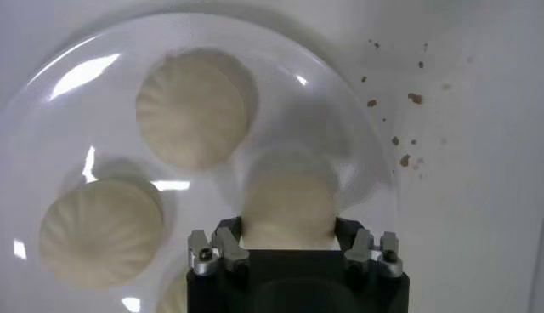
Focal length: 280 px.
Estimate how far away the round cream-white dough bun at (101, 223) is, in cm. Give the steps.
Actual size ≈ 7.5 cm
Edges: (101, 180), (101, 287)
Size in pixels = 287 - 180 = 107 px
Depth = focal length * actual size / size in pixels = 280 * 7.5 / 107 = 19.6 cm
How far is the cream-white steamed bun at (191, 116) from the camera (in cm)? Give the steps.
Actual size ≈ 8.6 cm
Edges: (188, 55), (195, 169)
Size in pixels = sqrt((195 - 188)^2 + (169 - 55)^2) = 114 px
Depth = focal length * actual size / size in pixels = 280 * 8.6 / 114 = 21.1 cm
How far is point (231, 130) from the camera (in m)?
0.212
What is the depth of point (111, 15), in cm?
21.6
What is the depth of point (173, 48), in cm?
20.5
